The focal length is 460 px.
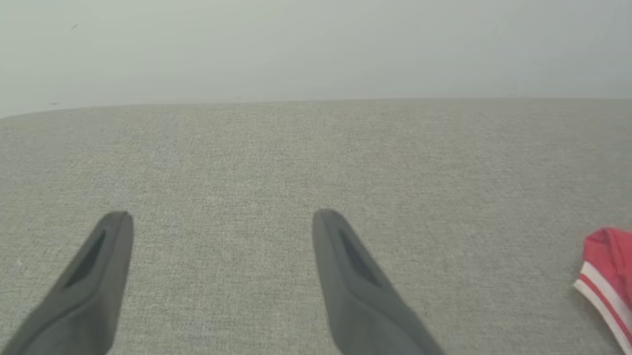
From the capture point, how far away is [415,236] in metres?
0.28

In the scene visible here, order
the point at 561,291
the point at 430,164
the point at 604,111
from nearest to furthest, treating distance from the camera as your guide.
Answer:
the point at 561,291, the point at 430,164, the point at 604,111

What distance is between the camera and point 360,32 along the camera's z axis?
601mm

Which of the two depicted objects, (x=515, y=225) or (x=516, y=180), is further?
(x=516, y=180)

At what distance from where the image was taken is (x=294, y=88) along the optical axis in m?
0.64

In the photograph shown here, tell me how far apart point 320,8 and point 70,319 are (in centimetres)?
56.7

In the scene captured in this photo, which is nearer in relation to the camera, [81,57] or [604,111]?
[604,111]

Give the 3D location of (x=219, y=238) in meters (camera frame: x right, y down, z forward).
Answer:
(-0.058, 0.036, 0.270)

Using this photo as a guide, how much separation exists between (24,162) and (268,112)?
0.23m

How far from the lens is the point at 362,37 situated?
60.5 centimetres

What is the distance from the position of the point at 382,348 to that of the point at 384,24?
0.57m

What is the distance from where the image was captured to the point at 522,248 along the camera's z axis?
272mm

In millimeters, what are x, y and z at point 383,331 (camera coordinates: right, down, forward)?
(11, 25, 75)

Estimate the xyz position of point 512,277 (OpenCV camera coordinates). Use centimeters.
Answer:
(10.1, 5.2, 25.4)

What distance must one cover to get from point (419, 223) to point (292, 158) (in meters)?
0.11

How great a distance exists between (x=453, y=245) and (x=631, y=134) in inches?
8.73

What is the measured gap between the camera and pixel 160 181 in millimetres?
321

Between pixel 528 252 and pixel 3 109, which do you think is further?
pixel 3 109

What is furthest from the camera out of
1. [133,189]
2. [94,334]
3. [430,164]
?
[430,164]

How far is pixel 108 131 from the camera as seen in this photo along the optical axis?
1.331ft

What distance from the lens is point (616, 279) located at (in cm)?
23.2

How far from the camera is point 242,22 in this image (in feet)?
1.93

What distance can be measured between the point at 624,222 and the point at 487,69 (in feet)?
1.25
